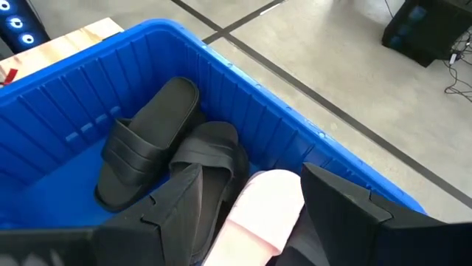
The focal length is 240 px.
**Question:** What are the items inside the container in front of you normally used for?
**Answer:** Wearing on the feet

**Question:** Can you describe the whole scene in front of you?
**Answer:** A blue plastic bin holds several slide sandals, most of them black and one light pink. Your dark gripper fingers reach in from the bottom of the view. Beyond the bin there is a grey floor with dark lines, and a black object with cables near it at the upper right.

**Question:** Find the left/right offset of the pink slide seen at 257,210 relative to the tips of the gripper. Report lengths in cm.
**Answer:** 2.5 to the right

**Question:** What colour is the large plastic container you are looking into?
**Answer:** The large plastic container is blue.

